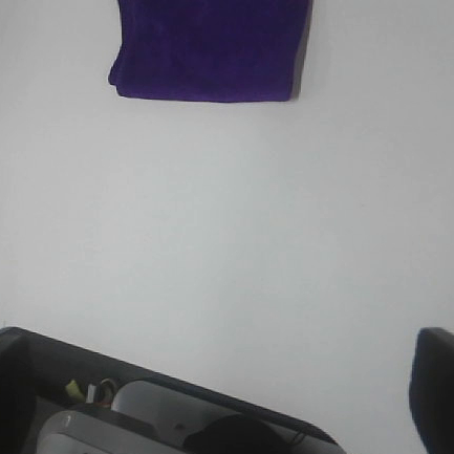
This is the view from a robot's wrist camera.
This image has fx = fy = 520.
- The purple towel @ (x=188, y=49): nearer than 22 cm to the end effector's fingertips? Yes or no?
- no
